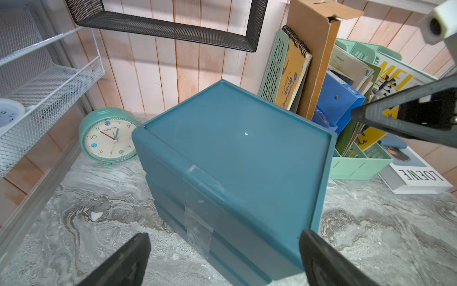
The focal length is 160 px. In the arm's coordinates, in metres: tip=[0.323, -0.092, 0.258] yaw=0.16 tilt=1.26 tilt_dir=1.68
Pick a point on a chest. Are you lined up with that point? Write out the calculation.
Chest: at (235, 153)
Where the gripper would land, going straight down: below the image
Offset right in the image ≈ 0.016 m
Offset up in the image ≈ 0.088 m
Image right, in the arm's axes = (cos(yaw), sin(yaw)) = (cos(0.16), sin(0.16)) = (0.987, 0.159)
Image up, in the arm's axes = (-sin(yaw), cos(yaw)) = (-0.159, 0.987)
Move = offset right * image right + offset up * image up = 0.016 * (0.987, 0.159) + 0.088 * (-0.159, 0.987) = (0.002, 0.089) m
Target = tip + move = (0.323, -0.092) + (0.002, 0.089) = (0.325, -0.003) m
Length of the move = sqrt(0.002^2 + 0.089^2) = 0.089 m
Lined up (within 0.02 m)? 0.089 >= 0.02, so no
